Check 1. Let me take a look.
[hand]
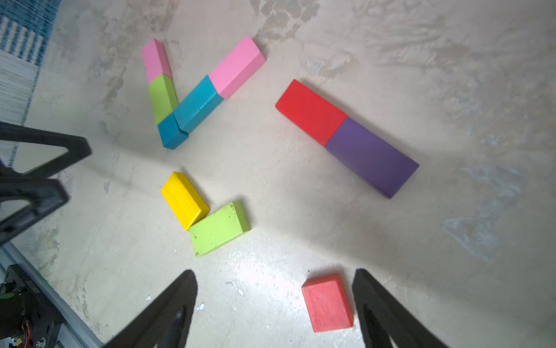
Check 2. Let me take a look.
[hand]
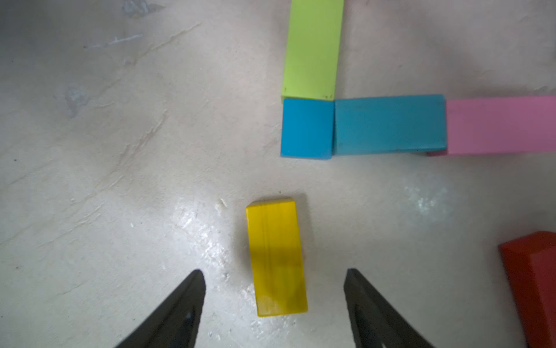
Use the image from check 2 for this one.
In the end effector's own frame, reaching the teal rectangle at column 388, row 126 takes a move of 6cm right, 6cm up and 5cm forward.
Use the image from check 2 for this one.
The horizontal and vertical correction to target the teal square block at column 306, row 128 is 2cm right and 6cm up.
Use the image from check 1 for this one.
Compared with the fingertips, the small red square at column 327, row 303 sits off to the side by 4cm right.
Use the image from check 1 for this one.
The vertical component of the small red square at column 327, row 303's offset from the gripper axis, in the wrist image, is 6cm down.
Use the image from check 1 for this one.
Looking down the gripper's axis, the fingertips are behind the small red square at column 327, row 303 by 3cm.
